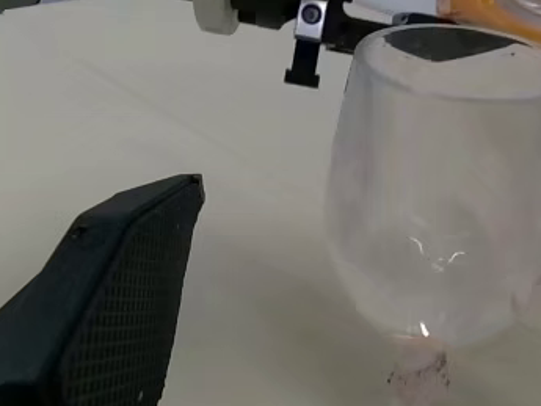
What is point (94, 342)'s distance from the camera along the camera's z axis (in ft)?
0.22

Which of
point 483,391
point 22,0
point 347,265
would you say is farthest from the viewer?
point 483,391

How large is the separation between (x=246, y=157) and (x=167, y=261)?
1.233ft

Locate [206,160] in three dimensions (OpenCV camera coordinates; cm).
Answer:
(-4.6, -3.2, 45.7)

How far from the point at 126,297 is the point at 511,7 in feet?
0.47

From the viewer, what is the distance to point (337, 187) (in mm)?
186

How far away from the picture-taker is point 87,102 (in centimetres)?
53.0

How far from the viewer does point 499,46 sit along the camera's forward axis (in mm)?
166

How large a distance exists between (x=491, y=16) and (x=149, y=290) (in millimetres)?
139

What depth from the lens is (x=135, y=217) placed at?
0.08 meters

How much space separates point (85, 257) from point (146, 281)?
0.01 metres

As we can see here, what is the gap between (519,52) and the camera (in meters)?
0.16

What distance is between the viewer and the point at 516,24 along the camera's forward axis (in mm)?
172

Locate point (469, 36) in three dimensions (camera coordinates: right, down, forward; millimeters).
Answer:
(57, -48, 169)

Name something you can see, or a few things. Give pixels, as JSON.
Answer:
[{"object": "wine glass", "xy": [442, 213]}]

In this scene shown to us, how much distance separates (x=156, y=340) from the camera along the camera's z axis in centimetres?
8.5

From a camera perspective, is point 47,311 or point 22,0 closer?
point 47,311

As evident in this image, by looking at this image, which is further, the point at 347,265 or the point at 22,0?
the point at 22,0
